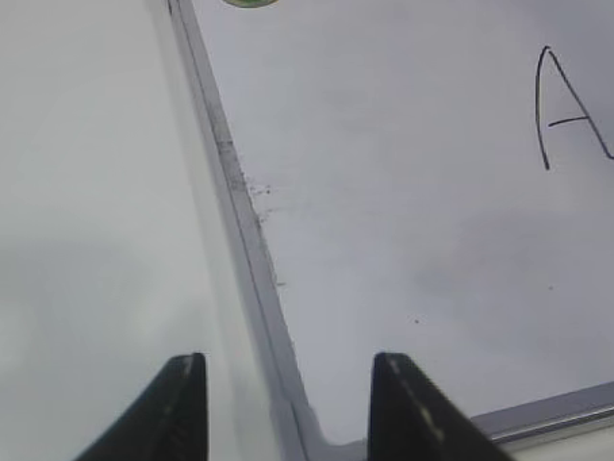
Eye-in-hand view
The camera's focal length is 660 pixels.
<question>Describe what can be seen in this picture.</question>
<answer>A white board with a grey frame lies on a pale surface, with a black letter A drawn near its right side and part of a green object showing at the top edge. The frame has some dark scuff marks along its left side. Two dark gripper fingers reach in from the bottom of the view.</answer>
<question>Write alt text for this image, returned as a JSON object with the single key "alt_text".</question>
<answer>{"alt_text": "Two dark gripper fingers above the corner of a grey-framed white board with black marker lines on it."}</answer>
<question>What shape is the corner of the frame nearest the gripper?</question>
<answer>It is a roughly right-angled corner where two straight edges meet.</answer>
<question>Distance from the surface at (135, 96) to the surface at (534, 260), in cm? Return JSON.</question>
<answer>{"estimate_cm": 28.3}</answer>
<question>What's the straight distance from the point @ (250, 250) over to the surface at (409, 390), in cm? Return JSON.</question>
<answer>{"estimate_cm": 27.8}</answer>
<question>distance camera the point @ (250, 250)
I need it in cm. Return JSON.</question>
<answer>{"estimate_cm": 37.6}</answer>
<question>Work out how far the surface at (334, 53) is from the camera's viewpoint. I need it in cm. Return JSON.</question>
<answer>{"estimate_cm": 48.4}</answer>
